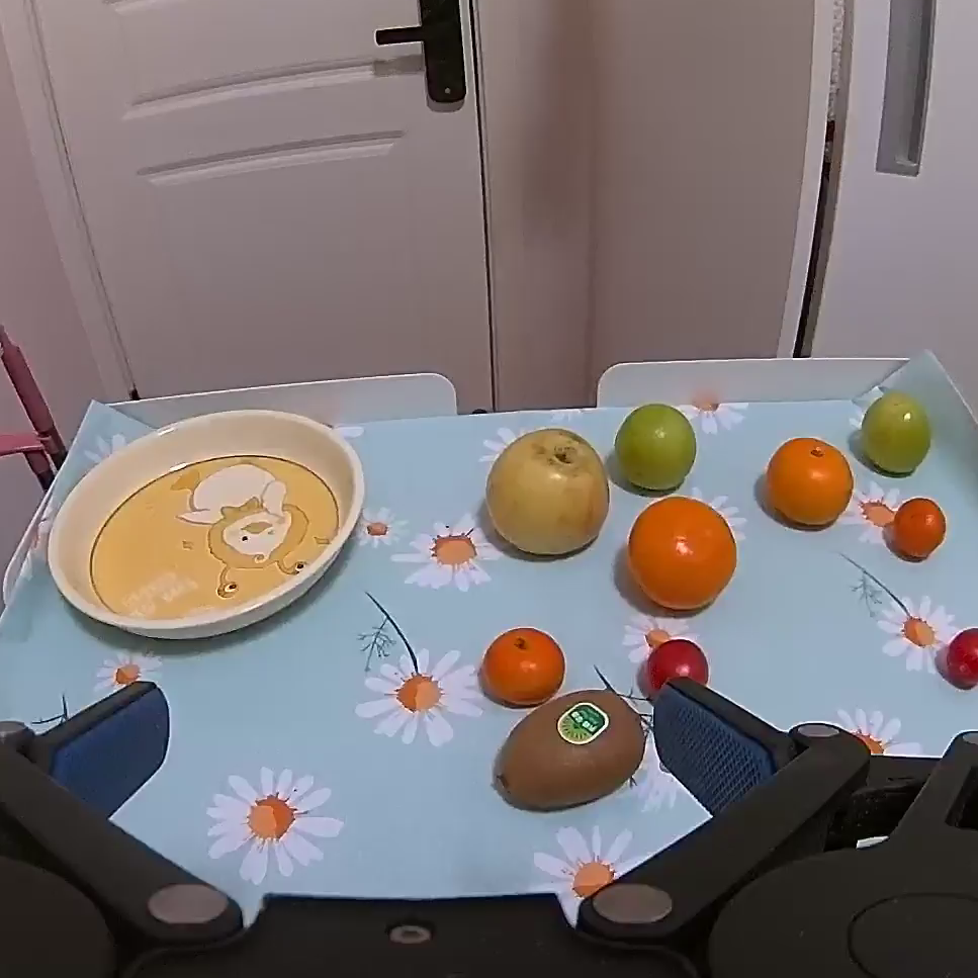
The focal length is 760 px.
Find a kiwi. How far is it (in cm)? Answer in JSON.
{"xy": [581, 743], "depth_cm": 29.8}
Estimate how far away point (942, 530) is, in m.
0.38
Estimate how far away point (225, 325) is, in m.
1.43
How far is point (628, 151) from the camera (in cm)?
95.2
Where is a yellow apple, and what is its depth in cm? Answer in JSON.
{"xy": [547, 483], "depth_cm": 40.2}
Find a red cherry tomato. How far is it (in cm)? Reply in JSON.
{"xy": [676, 656], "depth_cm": 33.9}
